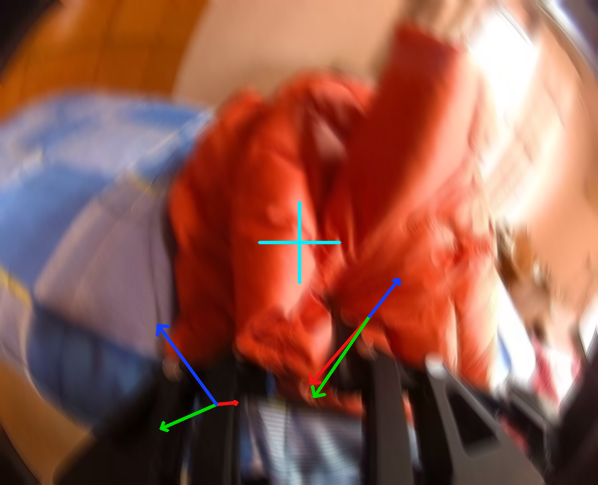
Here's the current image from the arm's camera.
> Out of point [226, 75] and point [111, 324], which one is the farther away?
Point [226, 75].
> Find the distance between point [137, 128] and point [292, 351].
38.0 cm.
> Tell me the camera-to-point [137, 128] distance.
25.6 cm.
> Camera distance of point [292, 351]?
8.2 cm.
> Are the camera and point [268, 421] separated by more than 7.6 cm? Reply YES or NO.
YES.
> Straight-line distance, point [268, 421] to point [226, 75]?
155.3 cm.
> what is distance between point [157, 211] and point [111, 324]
10.9 cm.
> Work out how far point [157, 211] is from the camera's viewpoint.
17.4 cm.
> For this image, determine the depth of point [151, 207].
17.5 cm.
